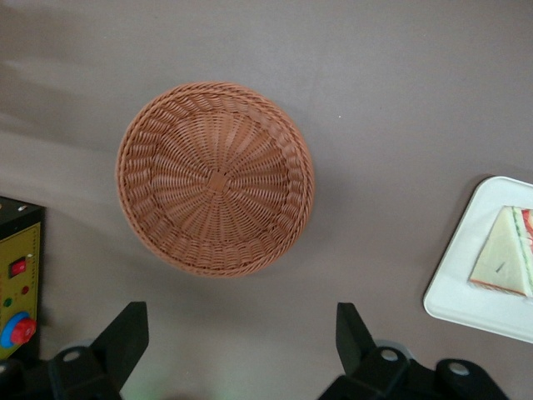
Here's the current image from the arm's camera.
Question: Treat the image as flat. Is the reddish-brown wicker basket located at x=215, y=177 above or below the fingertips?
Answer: The reddish-brown wicker basket located at x=215, y=177 appears above the fingertips in the image.

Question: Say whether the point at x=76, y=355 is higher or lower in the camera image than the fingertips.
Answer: The point at x=76, y=355 is lower in the camera image.

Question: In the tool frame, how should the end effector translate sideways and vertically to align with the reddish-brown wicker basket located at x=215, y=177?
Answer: It's 7 cm to the left and 4 cm up.

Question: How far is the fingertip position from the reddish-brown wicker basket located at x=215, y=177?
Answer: That's about 36 cm.

